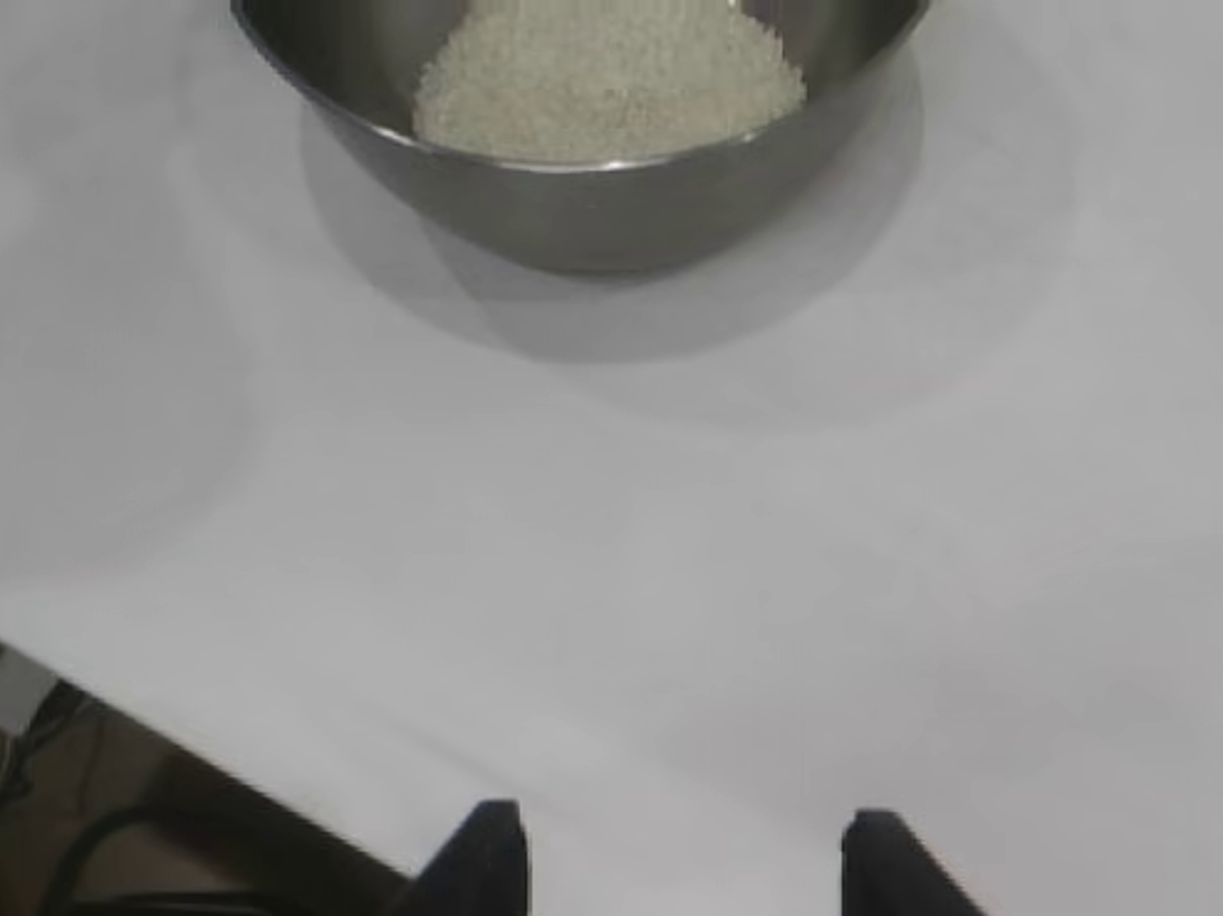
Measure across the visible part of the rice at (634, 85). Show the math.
Actual span ≈ 10.8 cm
Edge pixels: (417, 85), (805, 85)
Apparent span = 805 - 417 = 388 px
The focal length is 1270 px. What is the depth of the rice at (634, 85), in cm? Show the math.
Distance from the camera = focal length · actual span / apparent span = 1270 · 10.8 / 388 = 35.4 cm
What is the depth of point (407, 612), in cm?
29.7
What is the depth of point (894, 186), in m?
0.35
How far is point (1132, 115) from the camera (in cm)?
36.3
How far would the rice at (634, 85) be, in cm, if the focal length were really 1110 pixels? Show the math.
Distance from the camera = focal length · actual span / apparent span = 1110 · 10.8 / 388 = 30.9 cm
